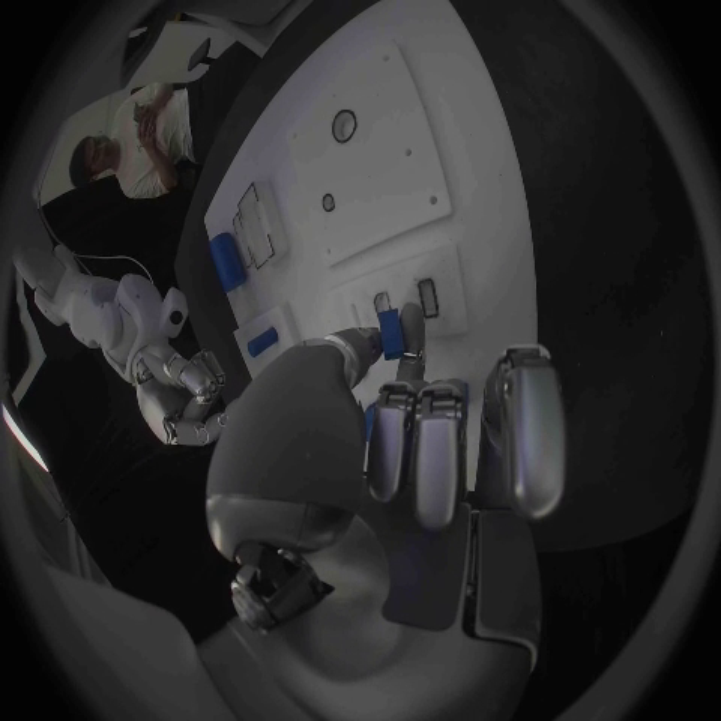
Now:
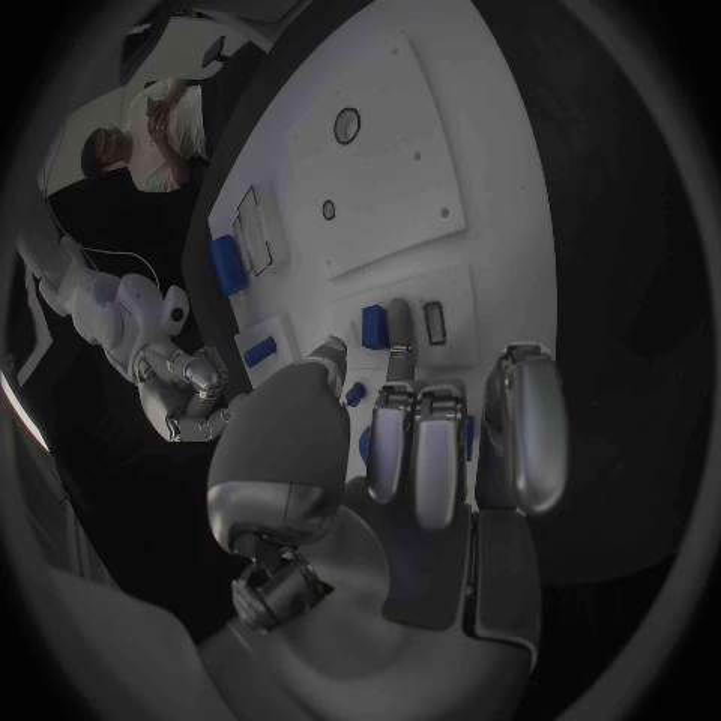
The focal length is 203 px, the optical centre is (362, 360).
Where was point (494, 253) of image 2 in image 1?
[478, 233]
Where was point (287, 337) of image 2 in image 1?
[288, 325]
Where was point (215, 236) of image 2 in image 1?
[212, 235]
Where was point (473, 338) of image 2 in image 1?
[463, 309]
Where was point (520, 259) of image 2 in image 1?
[501, 237]
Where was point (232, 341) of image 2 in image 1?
[230, 339]
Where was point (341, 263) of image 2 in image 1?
[341, 250]
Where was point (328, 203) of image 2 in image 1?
[327, 196]
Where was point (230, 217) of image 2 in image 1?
[229, 214]
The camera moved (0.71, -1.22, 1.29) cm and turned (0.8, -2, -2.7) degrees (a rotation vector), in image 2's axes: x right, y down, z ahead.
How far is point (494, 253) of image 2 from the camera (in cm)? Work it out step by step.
In image 1: (478, 233)
Lens distortion: too large to triangulate
Depth by eye ≈ 9.5 cm
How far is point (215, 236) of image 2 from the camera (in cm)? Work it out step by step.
In image 1: (212, 235)
Lens distortion: too large to triangulate
Depth by eye ≈ 24.1 cm
